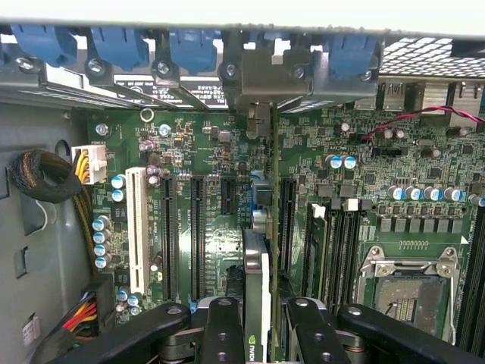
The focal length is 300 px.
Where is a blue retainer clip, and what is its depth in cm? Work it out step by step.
Pixel: (194, 45)
Edge pixels: (169, 51), (217, 51)
Apparent size = 217 - 169 = 48 px
Actual size ≈ 1.2 cm
Depth = focal length · actual size / apparent size = 300 · 1.2 / 48 = 7.5 cm
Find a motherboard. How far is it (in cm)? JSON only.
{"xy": [220, 151], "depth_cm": 20.2}
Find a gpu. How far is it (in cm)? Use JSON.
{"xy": [256, 276], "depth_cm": 12.5}
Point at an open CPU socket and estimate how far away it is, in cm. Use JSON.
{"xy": [409, 292], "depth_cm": 22.1}
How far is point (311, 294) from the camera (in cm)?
21.6
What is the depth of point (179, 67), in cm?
8.8
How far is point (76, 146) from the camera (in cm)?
19.6
